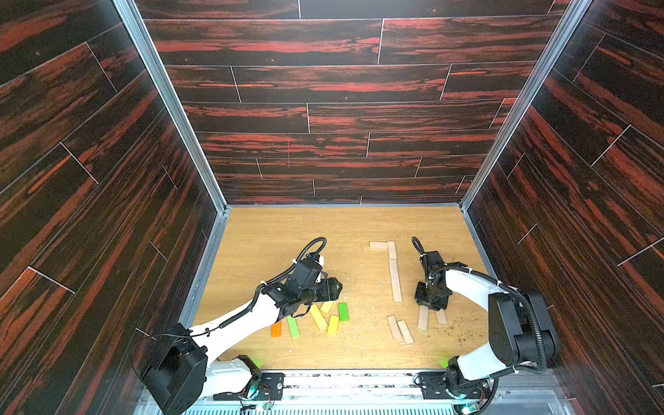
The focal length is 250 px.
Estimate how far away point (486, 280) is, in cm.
56.6
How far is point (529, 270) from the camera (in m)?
0.84
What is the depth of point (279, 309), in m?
0.57
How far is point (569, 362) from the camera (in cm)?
71.6
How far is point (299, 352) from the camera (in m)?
0.82
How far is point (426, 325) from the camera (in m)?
0.85
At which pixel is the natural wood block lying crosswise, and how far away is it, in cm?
(374, 245), 106.0 cm
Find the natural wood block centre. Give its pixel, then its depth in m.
(395, 275), 0.981 m
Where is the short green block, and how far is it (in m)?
(343, 307), 0.900 m
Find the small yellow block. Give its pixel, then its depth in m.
(332, 327), 0.851 m
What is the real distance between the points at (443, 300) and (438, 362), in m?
0.19
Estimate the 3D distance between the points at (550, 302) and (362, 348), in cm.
58.7
